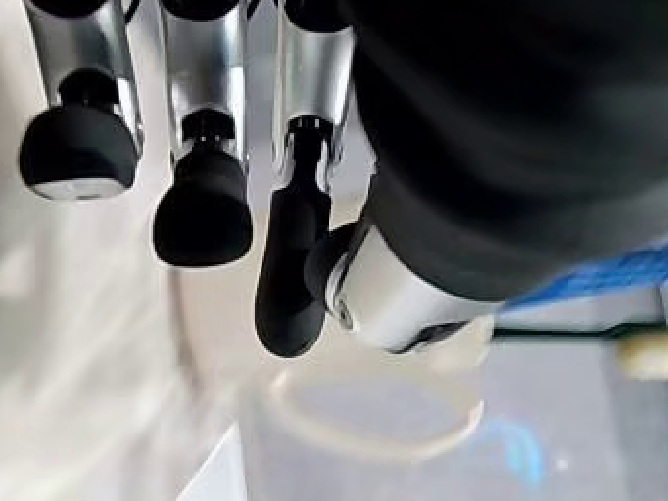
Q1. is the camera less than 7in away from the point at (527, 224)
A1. Yes.

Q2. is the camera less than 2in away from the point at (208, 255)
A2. No.

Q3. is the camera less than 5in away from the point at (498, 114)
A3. Yes.

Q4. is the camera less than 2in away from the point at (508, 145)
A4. No.

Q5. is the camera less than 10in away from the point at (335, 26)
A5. Yes.

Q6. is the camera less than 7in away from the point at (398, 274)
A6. Yes.

